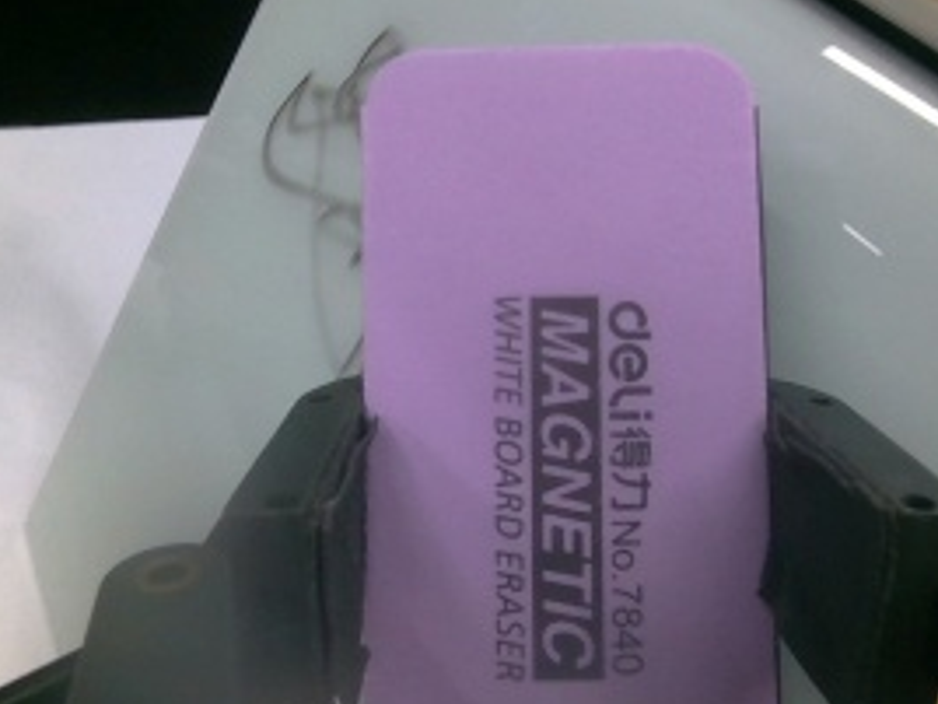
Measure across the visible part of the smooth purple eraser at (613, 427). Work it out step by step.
Real size ≈ 4.4 cm
Edges: (379, 427), (761, 427)
Size in pixels = 761 - 379 = 382 px
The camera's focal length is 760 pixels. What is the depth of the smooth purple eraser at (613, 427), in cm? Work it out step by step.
Distance from the camera = focal length × real size / size in pixels = 760 × 4.4 / 382 = 8.8 cm
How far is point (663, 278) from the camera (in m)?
0.087
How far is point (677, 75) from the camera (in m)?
0.088
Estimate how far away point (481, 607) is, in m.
0.087
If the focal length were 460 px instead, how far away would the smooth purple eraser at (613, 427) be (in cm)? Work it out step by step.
Distance from the camera = focal length × real size / size in pixels = 460 × 4.4 / 382 = 5.3 cm
